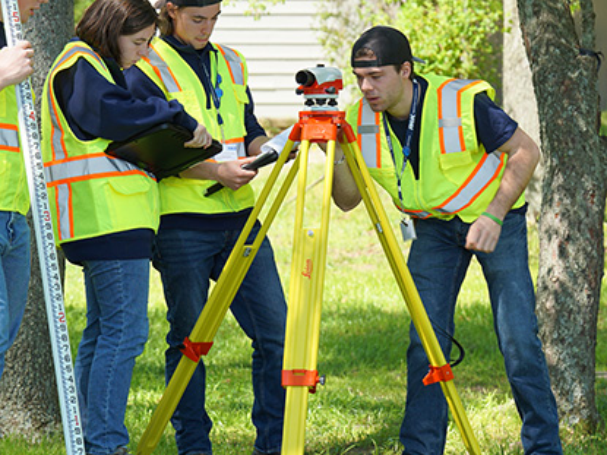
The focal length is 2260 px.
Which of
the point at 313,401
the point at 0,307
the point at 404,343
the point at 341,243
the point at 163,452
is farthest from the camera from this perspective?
the point at 341,243

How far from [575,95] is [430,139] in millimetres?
1936

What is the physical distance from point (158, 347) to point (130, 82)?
6.82m

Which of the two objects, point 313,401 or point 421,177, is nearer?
point 421,177

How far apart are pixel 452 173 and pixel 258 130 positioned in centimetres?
121

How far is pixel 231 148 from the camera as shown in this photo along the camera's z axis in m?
9.42

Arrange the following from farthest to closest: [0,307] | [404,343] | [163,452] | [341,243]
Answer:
[341,243]
[404,343]
[163,452]
[0,307]

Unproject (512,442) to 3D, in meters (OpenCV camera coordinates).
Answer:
(1.01, 1.04, 10.93)

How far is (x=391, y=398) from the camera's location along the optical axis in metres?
13.0

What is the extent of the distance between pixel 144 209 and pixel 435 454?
1.64 metres

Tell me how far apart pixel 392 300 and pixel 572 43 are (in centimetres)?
733

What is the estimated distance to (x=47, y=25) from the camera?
10.7 metres

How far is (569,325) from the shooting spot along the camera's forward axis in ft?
35.9

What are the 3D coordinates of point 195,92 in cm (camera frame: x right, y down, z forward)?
(-45, -55, 932)

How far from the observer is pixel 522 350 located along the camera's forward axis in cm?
911

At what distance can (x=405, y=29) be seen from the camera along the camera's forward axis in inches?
908

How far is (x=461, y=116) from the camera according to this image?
8.99m

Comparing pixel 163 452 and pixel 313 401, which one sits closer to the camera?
pixel 163 452

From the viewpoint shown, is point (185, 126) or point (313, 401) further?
point (313, 401)

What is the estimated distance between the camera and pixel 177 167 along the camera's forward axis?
349 inches

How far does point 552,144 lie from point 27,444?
9.53 ft

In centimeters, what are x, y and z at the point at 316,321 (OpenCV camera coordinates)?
(5, 33, 808)
